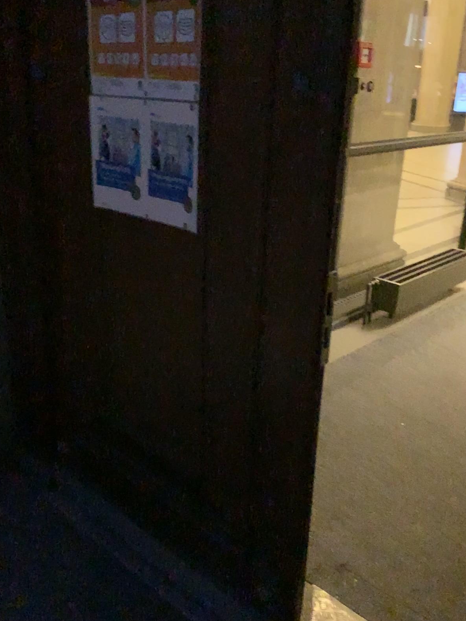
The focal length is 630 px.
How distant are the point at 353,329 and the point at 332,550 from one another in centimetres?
211

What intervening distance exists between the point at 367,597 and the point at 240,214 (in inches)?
52.0

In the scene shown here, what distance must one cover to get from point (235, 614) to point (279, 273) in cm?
102

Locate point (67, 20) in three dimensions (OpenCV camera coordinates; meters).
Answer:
(-0.46, -0.80, 1.70)

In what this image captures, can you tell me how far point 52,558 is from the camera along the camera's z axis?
6.60ft

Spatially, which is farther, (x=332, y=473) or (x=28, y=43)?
(x=332, y=473)

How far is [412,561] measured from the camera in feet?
7.04

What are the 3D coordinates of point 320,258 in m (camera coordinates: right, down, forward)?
(0.18, -0.11, 1.29)

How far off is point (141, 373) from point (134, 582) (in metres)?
0.65

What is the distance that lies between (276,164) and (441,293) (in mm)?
3560

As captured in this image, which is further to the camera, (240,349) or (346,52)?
(240,349)

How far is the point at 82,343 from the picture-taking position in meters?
2.03

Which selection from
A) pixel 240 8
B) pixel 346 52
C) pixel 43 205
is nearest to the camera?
pixel 346 52

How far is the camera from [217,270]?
1.51 meters

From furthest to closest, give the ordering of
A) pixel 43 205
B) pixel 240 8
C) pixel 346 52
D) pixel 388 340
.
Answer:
pixel 388 340 > pixel 43 205 > pixel 240 8 > pixel 346 52

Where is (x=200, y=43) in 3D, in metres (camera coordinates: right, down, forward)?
(-0.07, -0.60, 1.38)

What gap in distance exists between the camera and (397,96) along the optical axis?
4.59m

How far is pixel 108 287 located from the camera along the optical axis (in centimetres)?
186

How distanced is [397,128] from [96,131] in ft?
11.0

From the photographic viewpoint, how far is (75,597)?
1.88 meters

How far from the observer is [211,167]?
1.44m

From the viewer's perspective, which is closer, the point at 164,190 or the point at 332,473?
the point at 164,190

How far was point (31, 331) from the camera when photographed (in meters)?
2.22
